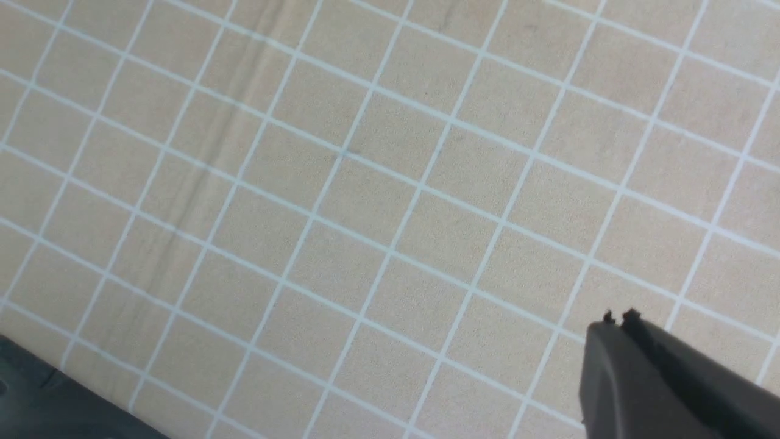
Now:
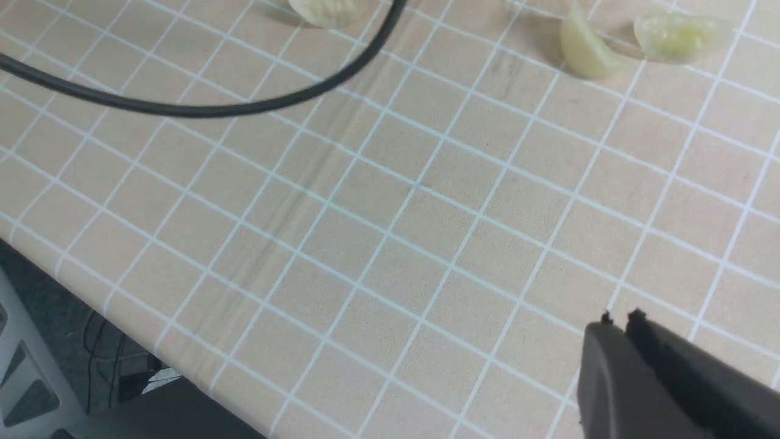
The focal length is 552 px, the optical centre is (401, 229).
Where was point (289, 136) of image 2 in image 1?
[181, 98]
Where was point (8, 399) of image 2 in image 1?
out of view
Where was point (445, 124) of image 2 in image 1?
[373, 68]
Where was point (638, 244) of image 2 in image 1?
[611, 211]
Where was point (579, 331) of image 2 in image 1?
[541, 321]
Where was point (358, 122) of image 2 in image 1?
[264, 74]
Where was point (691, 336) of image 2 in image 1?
[671, 319]
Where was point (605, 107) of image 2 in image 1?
[571, 32]
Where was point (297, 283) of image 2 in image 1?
[212, 283]
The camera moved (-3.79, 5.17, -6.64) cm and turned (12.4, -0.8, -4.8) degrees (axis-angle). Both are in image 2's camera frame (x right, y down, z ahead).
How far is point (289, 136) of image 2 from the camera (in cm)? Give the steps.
Same point in image 1: (181, 98)
Lens distortion: small
Without the rotation = (181, 98) rotated by (-12.4, 0.8, 4.8) degrees = (203, 203)
Shift in x = 203 - 289 = -86 px
Pixels from centre = 203 - 401 = -198 px
Depth = (focal length · move right - pixels from centre · move ahead) / shift = (552 · (-3.79) - (-198) · (-6.64)) / (-86) = (-2092.08 - 1314.72) / (-86) = -3406.8 / (-86) = 39.6 cm
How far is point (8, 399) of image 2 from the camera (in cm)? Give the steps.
Same point in image 1: out of view, so can't triangulate
Depth ≈ 50.3 cm
